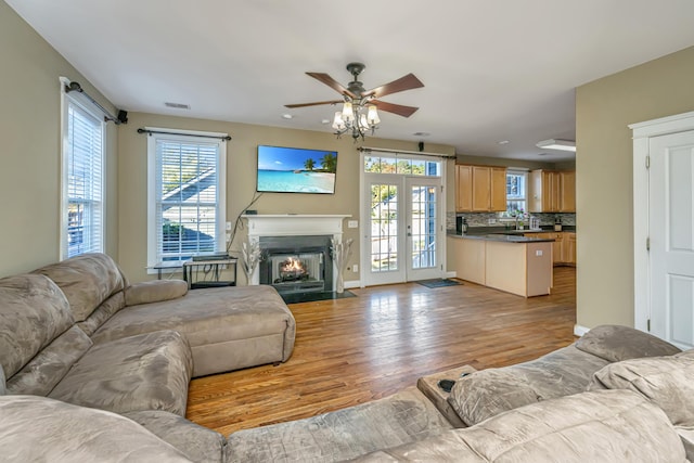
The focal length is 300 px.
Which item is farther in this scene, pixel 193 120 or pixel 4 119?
pixel 193 120

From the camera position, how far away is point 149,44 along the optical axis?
2459mm

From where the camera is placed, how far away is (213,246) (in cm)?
446

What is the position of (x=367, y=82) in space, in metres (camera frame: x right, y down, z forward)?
(0.21, -1.53, 3.10)

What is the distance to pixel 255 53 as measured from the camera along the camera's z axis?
8.48 feet

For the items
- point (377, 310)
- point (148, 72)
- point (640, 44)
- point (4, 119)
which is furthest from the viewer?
point (377, 310)

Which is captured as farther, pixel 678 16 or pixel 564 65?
pixel 564 65

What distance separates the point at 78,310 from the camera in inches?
81.9

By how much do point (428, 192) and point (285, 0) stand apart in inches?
179

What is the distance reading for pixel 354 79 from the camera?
296cm

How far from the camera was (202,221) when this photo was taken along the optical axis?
14.4 feet

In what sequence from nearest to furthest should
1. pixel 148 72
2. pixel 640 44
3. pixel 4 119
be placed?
pixel 4 119 < pixel 640 44 < pixel 148 72

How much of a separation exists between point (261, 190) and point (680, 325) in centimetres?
486

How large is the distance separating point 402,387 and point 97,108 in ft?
13.5

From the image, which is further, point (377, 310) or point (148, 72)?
point (377, 310)

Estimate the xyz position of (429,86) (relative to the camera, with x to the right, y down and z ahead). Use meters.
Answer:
(0.89, -1.55, 3.22)

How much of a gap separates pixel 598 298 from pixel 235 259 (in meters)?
4.18

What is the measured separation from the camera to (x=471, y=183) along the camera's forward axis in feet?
21.8

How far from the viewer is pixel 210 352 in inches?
93.0

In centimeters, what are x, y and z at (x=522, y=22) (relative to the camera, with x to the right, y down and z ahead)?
(124, -148, 214)

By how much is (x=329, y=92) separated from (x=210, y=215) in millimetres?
2478

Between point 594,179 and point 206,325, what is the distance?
391 centimetres

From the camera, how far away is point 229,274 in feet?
14.8
